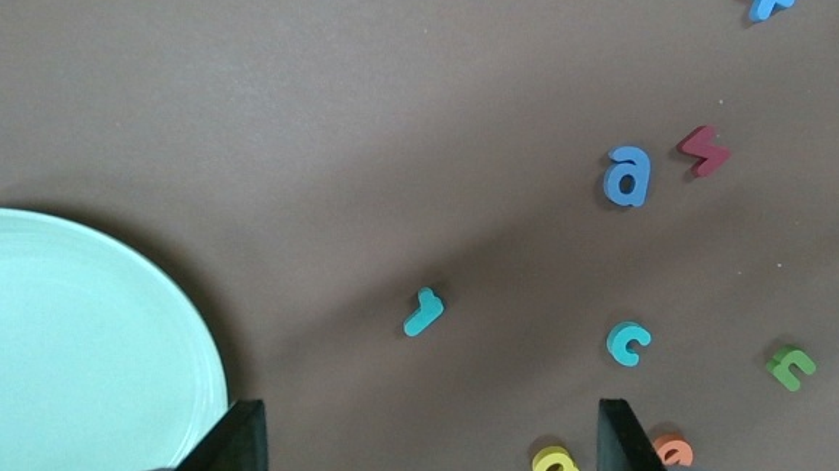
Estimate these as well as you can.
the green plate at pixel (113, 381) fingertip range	8 in
